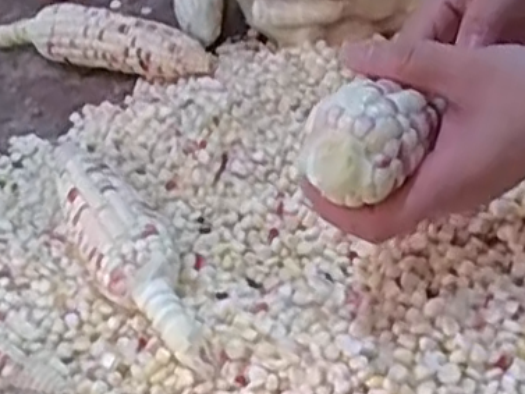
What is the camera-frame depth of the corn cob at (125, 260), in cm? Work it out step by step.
Edges: (67, 143), (201, 375)
Actual size across the line of sight ≈ 16.6 cm
Size in the image = √((201 − 67)² + (375 − 143)²) = 268 px
Focal length ≈ 840 px
Distance from the camera = focal length × actual size ÷ size in the image = 840 × 16.6 ÷ 268 = 52.0 cm
